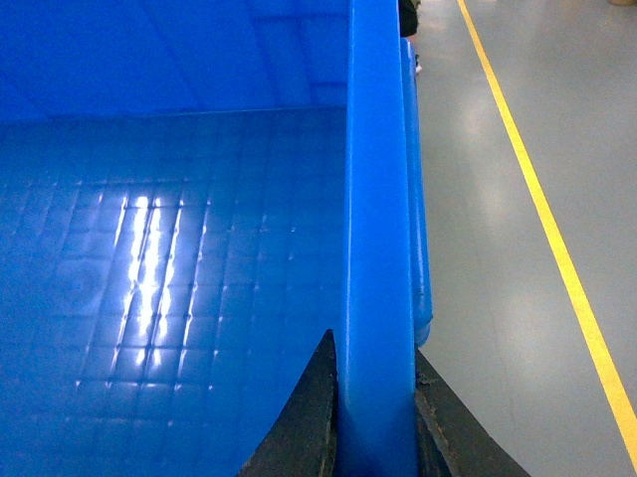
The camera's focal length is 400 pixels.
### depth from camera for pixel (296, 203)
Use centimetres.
About 28.4 centimetres from the camera.

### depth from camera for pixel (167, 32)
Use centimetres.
About 25.0 centimetres from the camera.

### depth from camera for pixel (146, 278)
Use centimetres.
About 27.6 centimetres from the camera.

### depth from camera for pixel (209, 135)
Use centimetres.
About 31.6 centimetres from the camera.

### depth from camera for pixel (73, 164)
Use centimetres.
About 32.4 centimetres from the camera.

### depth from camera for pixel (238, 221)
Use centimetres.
About 28.5 centimetres from the camera.

